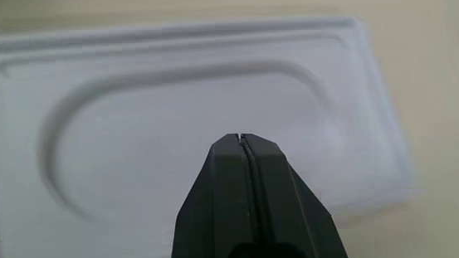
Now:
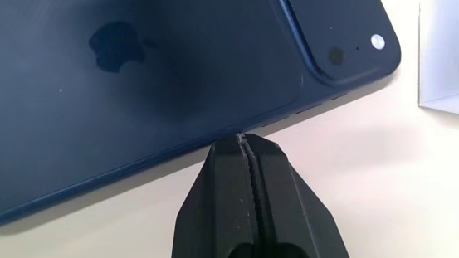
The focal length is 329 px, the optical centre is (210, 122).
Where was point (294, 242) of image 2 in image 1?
on the gripper
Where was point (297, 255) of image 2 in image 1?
on the gripper
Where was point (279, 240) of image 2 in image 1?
on the gripper
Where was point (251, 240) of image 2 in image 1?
on the gripper
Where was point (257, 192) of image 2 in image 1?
on the gripper
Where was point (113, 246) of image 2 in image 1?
out of view
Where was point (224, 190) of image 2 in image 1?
on the gripper
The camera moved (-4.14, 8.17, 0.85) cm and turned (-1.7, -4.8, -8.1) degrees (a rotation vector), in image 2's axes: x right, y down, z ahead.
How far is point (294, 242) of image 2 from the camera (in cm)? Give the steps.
In image 1: it moves with the camera, so can't triangulate
Estimated depth ≈ 5.7 cm
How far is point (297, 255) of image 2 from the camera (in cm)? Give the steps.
In image 1: it moves with the camera, so can't triangulate
Estimated depth ≈ 5.7 cm
